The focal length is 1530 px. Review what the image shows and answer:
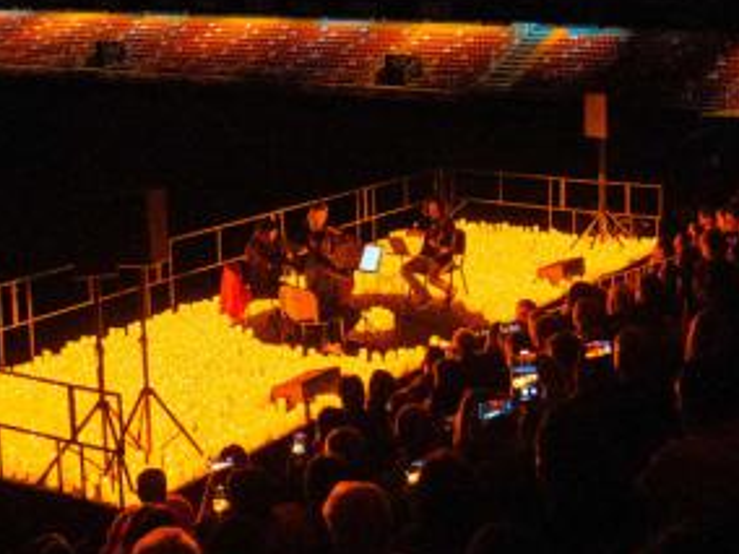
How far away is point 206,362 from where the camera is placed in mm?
12687

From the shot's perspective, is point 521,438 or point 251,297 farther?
point 251,297

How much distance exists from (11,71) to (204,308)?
15.1m

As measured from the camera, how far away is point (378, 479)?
5.97 m

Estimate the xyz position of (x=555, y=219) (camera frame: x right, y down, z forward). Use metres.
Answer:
(2.28, -0.70, 18.73)

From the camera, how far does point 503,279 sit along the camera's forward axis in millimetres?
15405

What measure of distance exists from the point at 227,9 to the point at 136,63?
236cm

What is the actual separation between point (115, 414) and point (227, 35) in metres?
19.3

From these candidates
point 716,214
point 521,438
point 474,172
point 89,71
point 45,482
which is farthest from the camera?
point 89,71

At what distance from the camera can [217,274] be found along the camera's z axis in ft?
60.9

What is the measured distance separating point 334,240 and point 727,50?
37.2 feet

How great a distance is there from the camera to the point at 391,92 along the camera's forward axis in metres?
24.5

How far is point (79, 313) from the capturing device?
1698 cm

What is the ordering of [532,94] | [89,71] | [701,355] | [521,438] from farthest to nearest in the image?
1. [89,71]
2. [532,94]
3. [521,438]
4. [701,355]

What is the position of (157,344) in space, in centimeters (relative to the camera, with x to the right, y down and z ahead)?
(-187, 60, 1347)

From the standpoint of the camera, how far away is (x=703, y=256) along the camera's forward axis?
27.2ft

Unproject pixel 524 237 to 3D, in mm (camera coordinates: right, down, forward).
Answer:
(1767, -445, 17474)

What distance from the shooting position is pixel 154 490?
7.21 meters

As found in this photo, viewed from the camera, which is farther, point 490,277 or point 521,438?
point 490,277

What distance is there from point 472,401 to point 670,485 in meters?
2.25

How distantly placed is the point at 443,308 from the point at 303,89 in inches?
453

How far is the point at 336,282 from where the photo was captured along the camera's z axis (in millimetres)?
13482

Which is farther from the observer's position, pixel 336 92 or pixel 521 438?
pixel 336 92
